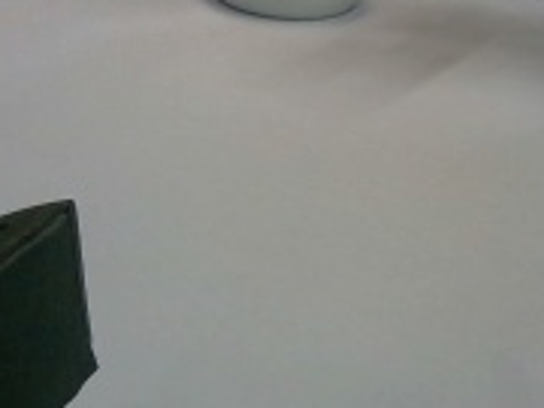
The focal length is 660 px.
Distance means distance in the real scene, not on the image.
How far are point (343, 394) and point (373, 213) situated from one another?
0.098m

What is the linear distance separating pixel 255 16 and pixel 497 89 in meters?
0.178

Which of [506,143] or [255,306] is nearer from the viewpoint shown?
[255,306]

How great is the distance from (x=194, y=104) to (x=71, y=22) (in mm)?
136

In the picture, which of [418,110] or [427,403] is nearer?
[427,403]

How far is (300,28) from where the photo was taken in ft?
1.469

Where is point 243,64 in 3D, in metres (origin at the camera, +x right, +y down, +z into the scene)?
(-0.016, -0.083, 0.397)

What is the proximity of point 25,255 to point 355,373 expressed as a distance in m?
0.147

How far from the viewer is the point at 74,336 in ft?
0.292

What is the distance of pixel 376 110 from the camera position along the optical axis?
1.169 ft

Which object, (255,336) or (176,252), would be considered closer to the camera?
(255,336)

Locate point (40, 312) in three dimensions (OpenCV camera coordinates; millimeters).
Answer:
(-28, 13, 83)

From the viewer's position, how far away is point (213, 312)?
22.8cm

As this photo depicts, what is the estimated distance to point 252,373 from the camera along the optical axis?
207mm

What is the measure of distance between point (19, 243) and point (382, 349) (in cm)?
15.7

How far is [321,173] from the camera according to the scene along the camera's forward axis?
301mm

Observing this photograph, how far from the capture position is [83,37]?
41.7cm

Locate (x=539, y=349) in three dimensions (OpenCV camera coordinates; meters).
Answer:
(0.092, 0.050, 0.217)

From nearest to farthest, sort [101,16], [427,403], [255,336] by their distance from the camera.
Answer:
1. [427,403]
2. [255,336]
3. [101,16]

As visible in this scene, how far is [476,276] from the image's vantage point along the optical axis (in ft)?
0.810

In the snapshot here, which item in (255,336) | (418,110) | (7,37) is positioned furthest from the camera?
(7,37)

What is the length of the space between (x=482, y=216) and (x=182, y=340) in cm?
14.1

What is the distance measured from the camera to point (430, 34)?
45.5cm
